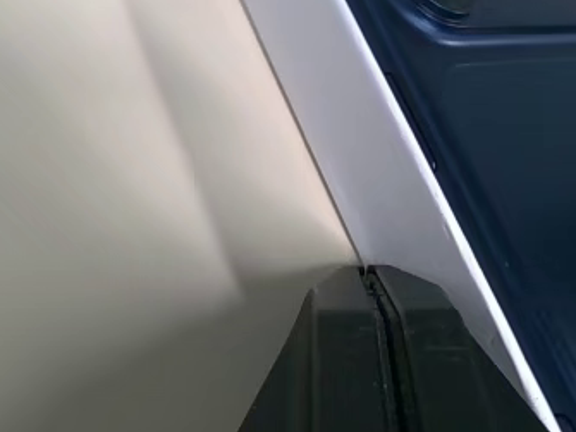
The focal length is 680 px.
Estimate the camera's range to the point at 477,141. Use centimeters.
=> I'd say 10.4 cm.
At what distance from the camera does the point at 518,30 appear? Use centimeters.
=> Roughly 12.3 cm.
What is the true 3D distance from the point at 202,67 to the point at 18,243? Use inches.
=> That's roughly 1.8 in.
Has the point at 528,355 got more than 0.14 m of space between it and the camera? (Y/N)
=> N
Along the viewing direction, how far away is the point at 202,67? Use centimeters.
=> The point at 202,67 sits about 11.5 cm away.
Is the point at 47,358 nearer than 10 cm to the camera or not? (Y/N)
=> Y
